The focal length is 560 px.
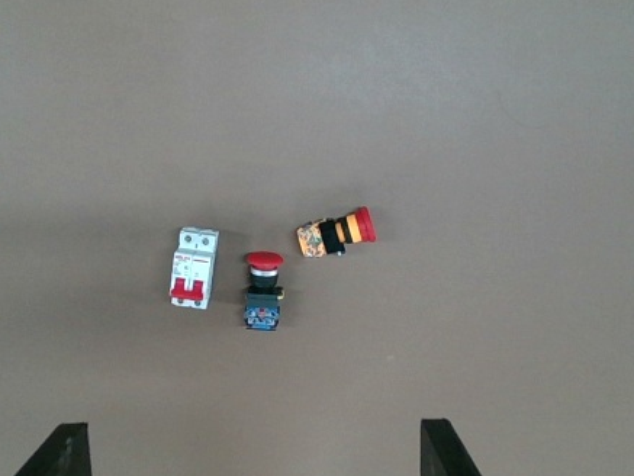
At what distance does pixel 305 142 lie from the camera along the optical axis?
58.0 centimetres

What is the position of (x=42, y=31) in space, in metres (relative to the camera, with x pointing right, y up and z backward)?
(-0.277, 0.209, -0.548)

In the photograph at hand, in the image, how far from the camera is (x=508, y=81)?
57.8cm

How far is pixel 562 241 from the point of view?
61.2cm

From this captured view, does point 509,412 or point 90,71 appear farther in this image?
point 509,412

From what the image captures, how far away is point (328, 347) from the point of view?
62.4 cm

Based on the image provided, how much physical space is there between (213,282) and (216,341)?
0.222ft

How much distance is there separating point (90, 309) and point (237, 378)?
178 millimetres

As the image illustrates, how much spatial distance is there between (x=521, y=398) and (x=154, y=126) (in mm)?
501

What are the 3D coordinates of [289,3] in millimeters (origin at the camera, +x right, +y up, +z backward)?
(-28, 234, -553)

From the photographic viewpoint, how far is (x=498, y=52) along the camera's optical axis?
571mm

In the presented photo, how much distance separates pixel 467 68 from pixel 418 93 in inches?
2.18

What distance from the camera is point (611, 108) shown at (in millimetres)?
587

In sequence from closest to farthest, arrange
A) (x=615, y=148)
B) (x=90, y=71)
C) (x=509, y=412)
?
(x=90, y=71)
(x=615, y=148)
(x=509, y=412)

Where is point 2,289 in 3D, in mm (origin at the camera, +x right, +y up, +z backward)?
(-344, -56, -596)

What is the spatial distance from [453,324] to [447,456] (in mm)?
511

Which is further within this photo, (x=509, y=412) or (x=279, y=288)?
(x=509, y=412)

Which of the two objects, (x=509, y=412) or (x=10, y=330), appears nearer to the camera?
(x=10, y=330)

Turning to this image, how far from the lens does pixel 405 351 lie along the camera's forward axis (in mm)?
628

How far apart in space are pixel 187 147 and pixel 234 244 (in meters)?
0.113

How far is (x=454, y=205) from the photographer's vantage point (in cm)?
59.9

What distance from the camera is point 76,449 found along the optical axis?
13.7 cm

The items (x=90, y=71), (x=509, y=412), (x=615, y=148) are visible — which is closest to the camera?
(x=90, y=71)
